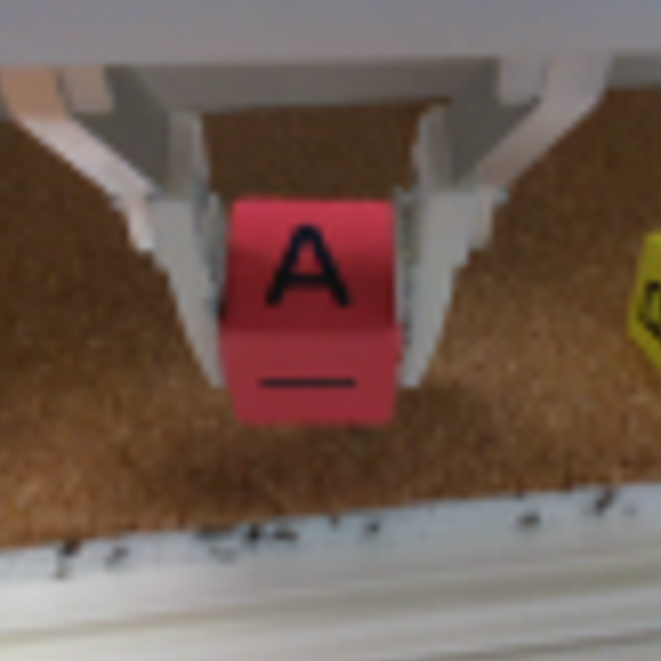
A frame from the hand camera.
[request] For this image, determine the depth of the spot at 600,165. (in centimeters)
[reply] 35.9 centimeters
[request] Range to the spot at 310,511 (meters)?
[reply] 0.188 meters
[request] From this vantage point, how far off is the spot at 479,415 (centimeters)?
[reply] 21.6 centimeters
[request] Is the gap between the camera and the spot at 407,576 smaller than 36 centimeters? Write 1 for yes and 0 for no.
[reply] 1
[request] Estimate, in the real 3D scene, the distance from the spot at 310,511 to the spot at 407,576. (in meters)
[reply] 0.026 meters
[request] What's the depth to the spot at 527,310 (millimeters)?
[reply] 258 millimeters
